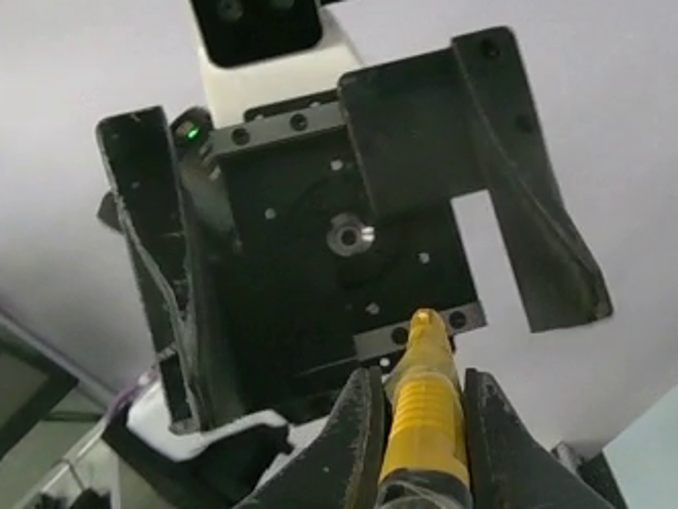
### which one closer to camera, the spot at column 356, row 84 or the spot at column 609, row 27?
A. the spot at column 609, row 27
B. the spot at column 356, row 84
B

### So which is further, the spot at column 350, row 250 or the spot at column 5, row 407?
A. the spot at column 350, row 250
B. the spot at column 5, row 407
B

### How far away from the viewer does the spot at column 427, row 299 sit?
A. 269 mm
B. 498 mm
C. 919 mm
A

### depth from camera for the spot at column 43, row 485
A. 933 mm
B. 195 mm
C. 426 mm
A

### Is the separation between the spot at column 176, row 334 and the camera under 400 mm?
A. No
B. Yes
B

